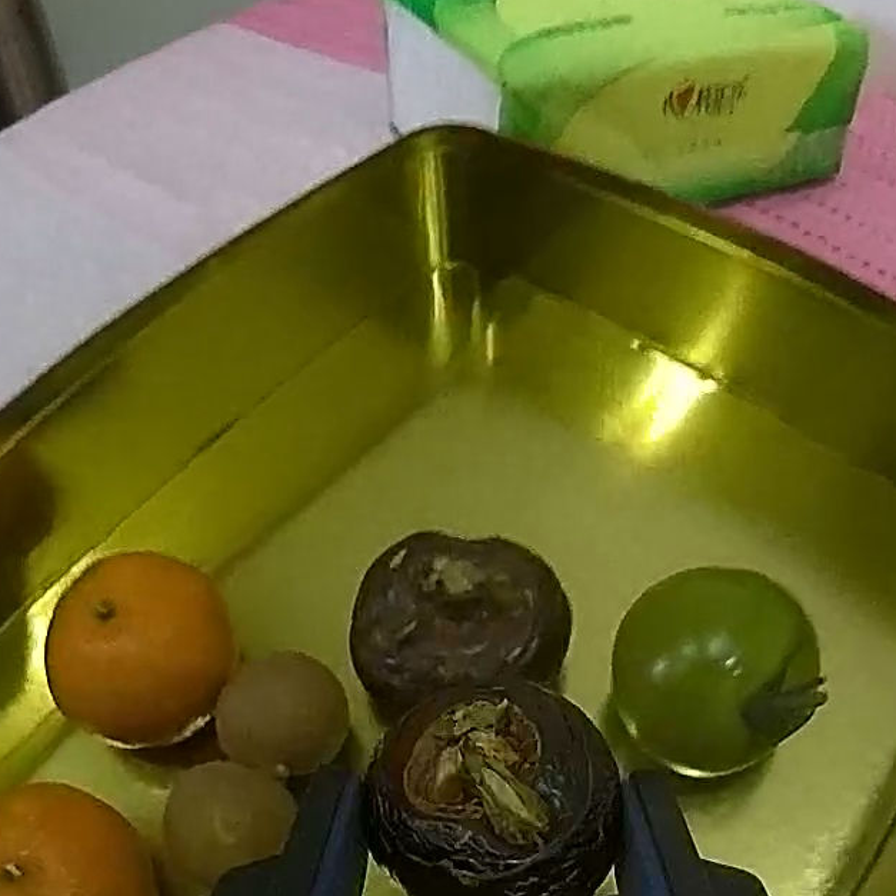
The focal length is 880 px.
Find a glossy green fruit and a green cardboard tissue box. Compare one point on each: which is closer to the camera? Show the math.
Glossy green fruit: pixel (712, 669), depth ≈ 14.1 cm
Green cardboard tissue box: pixel (623, 69), depth ≈ 21.0 cm
Depths: 14.1 < 21.0
Closer to the camera: glossy green fruit
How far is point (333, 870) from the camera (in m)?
0.096
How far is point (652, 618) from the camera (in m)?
0.150
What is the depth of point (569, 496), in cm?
19.6
